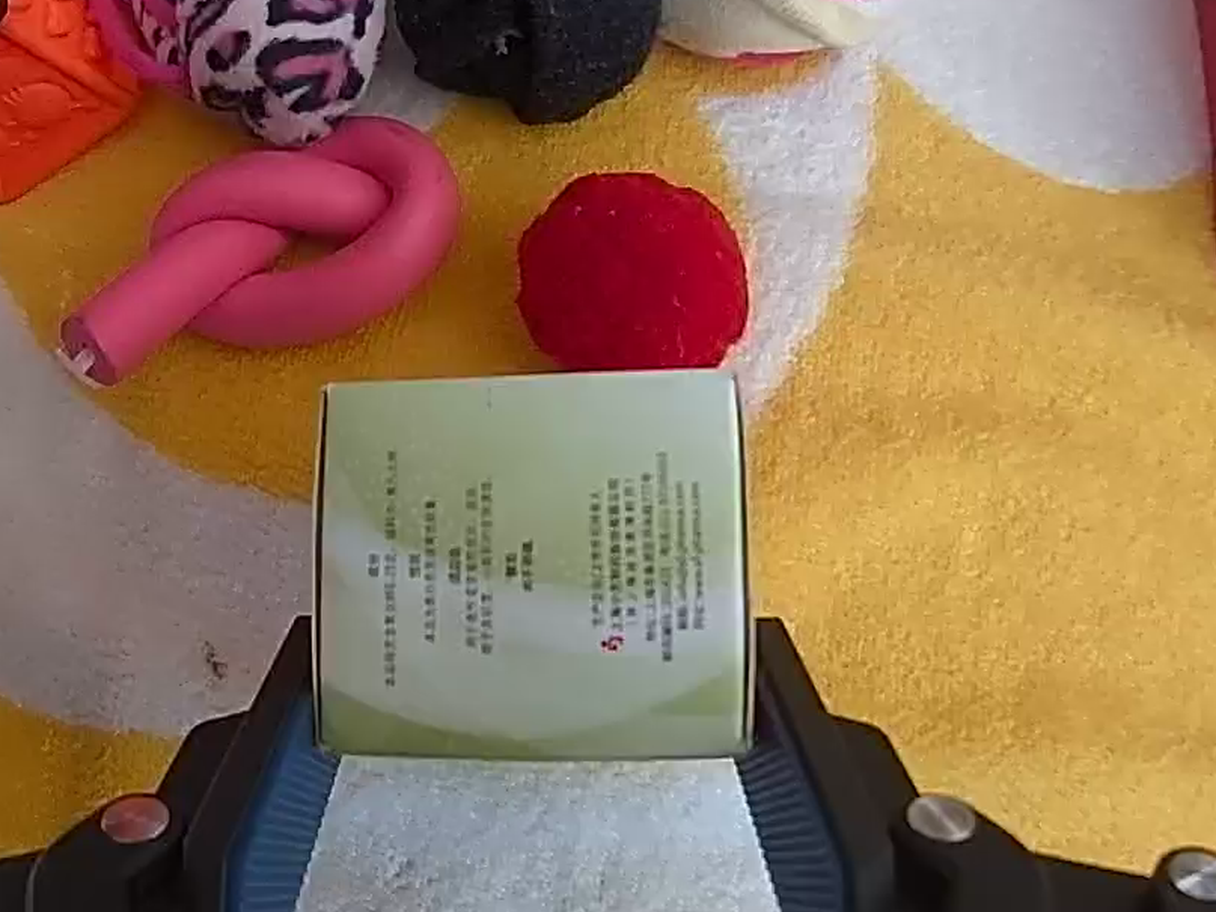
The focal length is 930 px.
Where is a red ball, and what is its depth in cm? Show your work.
Position in the image: (632, 269)
Opposite edges: (519, 274), (745, 267)
Size in the image = sqrt((745 - 519)**2 + (274 - 267)**2) = 226 px
Physical size ~ 4.0 cm
Depth = focal length * physical size / size in the image = 930 * 4.0 / 226 = 16.5 cm
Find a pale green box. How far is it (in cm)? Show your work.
Position in the image: (532, 547)
Opposite edges: (316, 570), (746, 563)
Size in the image = sqrt((746 - 316)**2 + (570 - 563)**2) = 430 px
Physical size ~ 4.9 cm
Depth = focal length * physical size / size in the image = 930 * 4.9 / 430 = 10.6 cm
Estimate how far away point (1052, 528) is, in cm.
16.0
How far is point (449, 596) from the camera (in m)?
0.102
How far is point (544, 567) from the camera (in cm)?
10.1
